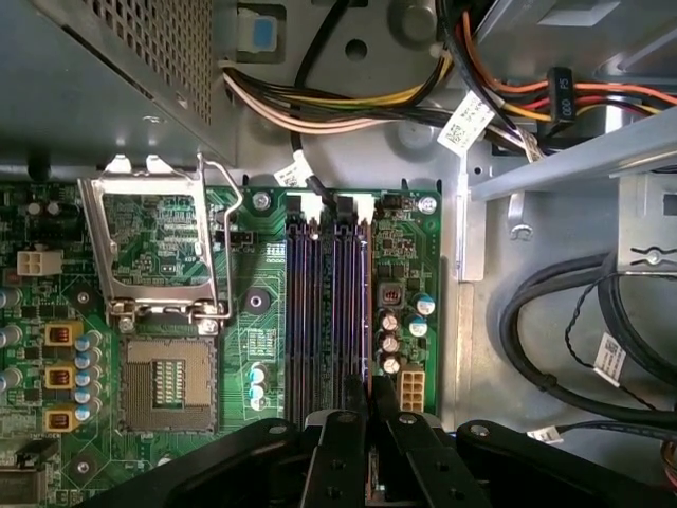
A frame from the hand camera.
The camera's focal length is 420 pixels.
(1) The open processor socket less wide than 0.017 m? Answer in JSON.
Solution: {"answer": false}
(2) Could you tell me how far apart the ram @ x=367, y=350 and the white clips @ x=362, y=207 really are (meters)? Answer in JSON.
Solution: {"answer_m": 0.058}
